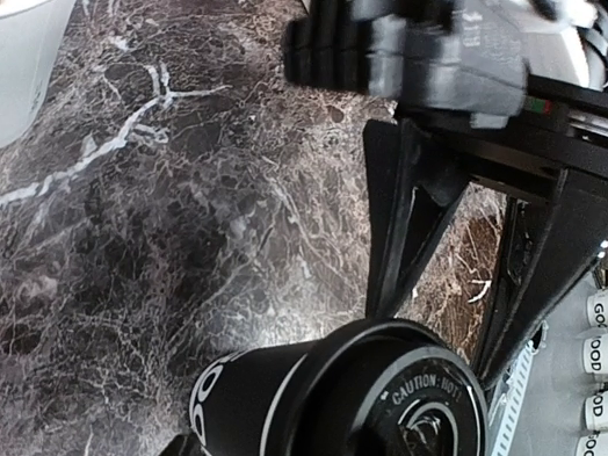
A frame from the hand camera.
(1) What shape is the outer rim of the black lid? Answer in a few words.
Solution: Round, like a circle
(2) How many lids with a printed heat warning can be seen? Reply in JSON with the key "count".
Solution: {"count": 1}
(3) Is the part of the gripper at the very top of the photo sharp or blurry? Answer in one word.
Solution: Blurry
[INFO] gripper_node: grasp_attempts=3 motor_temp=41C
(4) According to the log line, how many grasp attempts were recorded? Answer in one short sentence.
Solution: The log recorded 3 grasp attempts.
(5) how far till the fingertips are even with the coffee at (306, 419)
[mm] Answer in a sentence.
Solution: To be level with the coffee at (306, 419), the gripper must still advance 6 mm.
